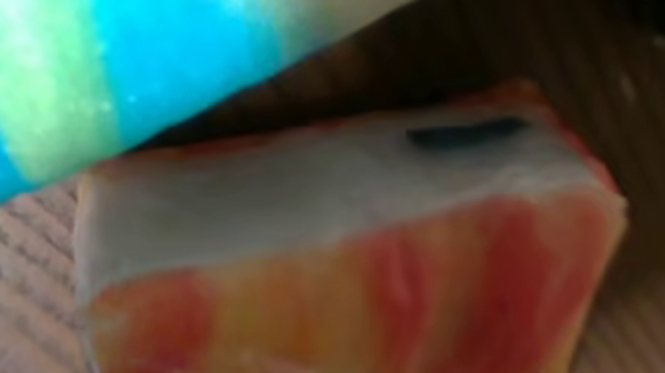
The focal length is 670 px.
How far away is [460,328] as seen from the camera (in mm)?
67

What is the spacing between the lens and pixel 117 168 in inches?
2.80

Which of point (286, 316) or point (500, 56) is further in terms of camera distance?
point (500, 56)

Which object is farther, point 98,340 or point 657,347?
point 657,347

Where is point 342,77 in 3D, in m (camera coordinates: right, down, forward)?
(0.001, -0.012, 0.079)

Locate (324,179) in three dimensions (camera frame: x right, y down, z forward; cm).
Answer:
(-0.1, -0.1, 6.8)

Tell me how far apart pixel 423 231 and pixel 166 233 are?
0.024m

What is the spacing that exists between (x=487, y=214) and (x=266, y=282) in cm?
2.2

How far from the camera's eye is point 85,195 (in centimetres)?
6.9

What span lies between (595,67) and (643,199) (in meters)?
0.025

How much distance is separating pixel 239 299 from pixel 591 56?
0.055 meters

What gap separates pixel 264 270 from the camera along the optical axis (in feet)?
0.197

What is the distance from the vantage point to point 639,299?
110 mm

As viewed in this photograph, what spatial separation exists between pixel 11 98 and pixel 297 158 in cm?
3.3

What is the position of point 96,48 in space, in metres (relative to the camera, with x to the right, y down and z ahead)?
(-0.015, -0.008, 0.042)

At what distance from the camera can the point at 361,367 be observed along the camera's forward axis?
0.216ft

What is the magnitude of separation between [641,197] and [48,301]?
84 millimetres

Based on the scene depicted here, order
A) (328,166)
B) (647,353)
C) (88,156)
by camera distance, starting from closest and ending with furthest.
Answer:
1. (88,156)
2. (328,166)
3. (647,353)

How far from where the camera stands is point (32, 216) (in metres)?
0.078

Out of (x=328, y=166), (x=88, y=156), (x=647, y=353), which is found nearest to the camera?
(x=88, y=156)

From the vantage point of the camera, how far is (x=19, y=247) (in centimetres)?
7.9

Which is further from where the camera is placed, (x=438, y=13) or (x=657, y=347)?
(x=657, y=347)

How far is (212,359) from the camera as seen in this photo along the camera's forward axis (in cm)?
6.2
